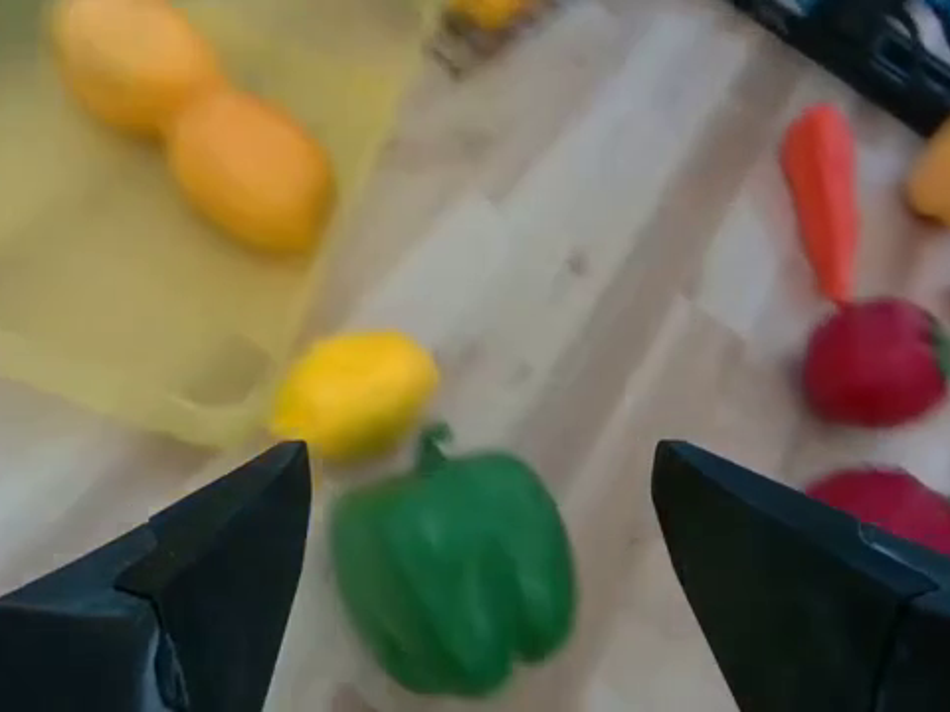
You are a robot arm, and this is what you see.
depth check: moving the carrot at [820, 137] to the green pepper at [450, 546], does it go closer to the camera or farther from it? closer
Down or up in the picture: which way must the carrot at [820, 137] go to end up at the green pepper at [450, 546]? down
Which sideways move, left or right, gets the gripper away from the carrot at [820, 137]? left
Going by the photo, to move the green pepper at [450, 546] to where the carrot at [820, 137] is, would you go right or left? right
